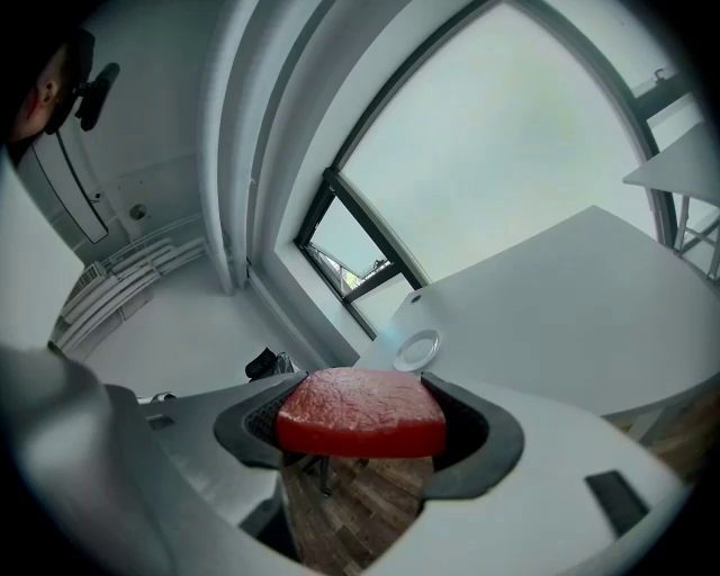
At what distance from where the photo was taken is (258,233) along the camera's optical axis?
61.36 inches

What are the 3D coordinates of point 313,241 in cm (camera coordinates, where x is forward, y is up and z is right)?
(183.3, 51.8, -53.7)

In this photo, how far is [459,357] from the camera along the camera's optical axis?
0.316 m

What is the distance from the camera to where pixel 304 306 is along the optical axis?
195.1 cm

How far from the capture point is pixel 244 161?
74.2 cm

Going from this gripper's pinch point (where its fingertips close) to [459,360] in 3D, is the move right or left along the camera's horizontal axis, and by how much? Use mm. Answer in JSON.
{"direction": "right", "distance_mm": 210}

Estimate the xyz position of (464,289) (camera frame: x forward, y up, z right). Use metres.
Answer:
(0.530, -0.008, 0.352)

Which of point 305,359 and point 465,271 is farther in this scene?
point 305,359

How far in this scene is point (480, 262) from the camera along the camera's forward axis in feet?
1.931

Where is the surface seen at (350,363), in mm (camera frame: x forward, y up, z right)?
(2119, -1007, -141)

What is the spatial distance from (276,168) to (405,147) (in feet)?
2.926

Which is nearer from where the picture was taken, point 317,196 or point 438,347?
point 438,347

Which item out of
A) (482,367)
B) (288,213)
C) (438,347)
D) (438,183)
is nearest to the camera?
(482,367)

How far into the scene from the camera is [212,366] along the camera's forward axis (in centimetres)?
166.2

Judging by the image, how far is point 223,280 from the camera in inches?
67.14

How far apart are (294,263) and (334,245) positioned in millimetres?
468

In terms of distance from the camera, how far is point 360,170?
1044 millimetres

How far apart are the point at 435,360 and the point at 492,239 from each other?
0.851 m

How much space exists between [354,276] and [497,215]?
1531mm

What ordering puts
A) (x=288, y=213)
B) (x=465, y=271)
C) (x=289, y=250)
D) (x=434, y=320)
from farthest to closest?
(x=289, y=250), (x=288, y=213), (x=465, y=271), (x=434, y=320)

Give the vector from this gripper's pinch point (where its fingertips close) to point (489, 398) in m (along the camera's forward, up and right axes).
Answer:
(0.087, -0.117, 0.203)

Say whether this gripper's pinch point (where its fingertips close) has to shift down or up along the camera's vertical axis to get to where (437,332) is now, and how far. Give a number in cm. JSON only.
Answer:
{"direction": "down", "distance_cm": 7.0}

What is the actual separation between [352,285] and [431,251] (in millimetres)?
1074

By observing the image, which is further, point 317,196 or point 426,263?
point 317,196

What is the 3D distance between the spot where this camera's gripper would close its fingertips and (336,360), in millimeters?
2480

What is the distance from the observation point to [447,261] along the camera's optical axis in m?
1.053

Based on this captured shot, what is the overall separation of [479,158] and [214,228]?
5.739 feet
